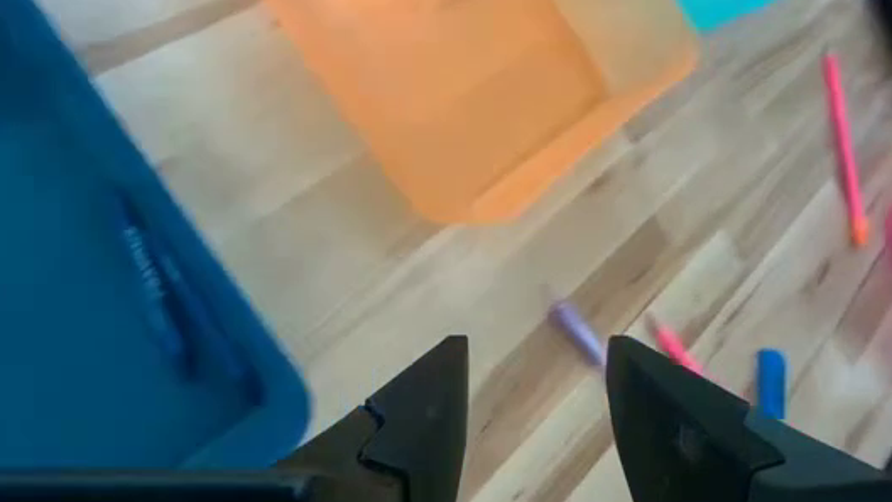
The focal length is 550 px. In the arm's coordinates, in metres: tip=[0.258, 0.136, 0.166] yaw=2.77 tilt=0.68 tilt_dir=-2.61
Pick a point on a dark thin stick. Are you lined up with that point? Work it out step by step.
Dark thin stick: pixel (152, 281)
Where the gripper would land, going straight down: (352, 364)
Error right in the image ≈ -0.089 m
Error up in the image ≈ 0.036 m
Image right, in the arm's axes = (cos(yaw), sin(yaw)) = (cos(2.77), sin(2.77)) = (-0.932, 0.363)
Image up, in the arm's axes = (-sin(yaw), cos(yaw)) = (-0.363, -0.932)
Move = error right · image right + error up · image up = -0.089 · (-0.932, 0.363) + 0.036 · (-0.363, -0.932) = (0.070, -0.066) m
New position = tip + move = (0.258, 0.136) + (0.070, -0.066) = (0.328, 0.070) m
Length of the move = √(0.070² + (-0.066)²) = 0.096 m
Lined up (within 0.02 m)? 0.096 ≥ 0.02, so no
